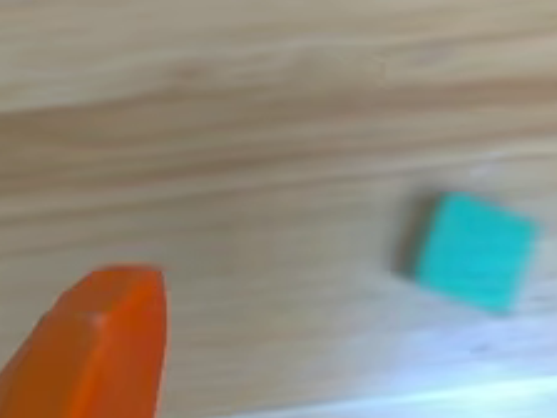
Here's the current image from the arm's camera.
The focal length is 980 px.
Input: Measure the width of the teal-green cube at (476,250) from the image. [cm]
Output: Close to 4 cm.
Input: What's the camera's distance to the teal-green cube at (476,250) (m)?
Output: It's about 0.39 m away.
